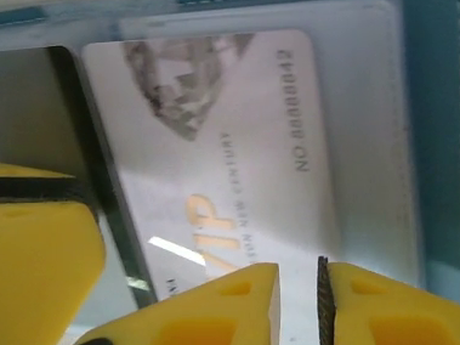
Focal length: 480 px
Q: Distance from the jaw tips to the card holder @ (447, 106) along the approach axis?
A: 12 millimeters
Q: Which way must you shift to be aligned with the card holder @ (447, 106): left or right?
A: right
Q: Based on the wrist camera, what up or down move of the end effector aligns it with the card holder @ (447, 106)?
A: up: 33 millimeters
